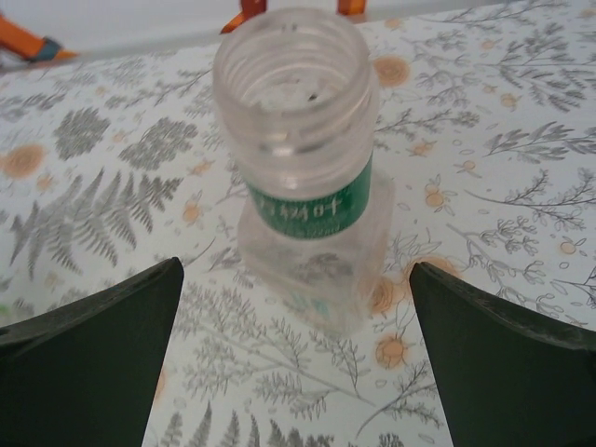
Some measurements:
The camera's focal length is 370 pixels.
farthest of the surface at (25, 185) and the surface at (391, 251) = surface at (25, 185)
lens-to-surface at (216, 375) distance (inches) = 9.7
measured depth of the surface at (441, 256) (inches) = 10.3
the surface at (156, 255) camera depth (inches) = 11.5
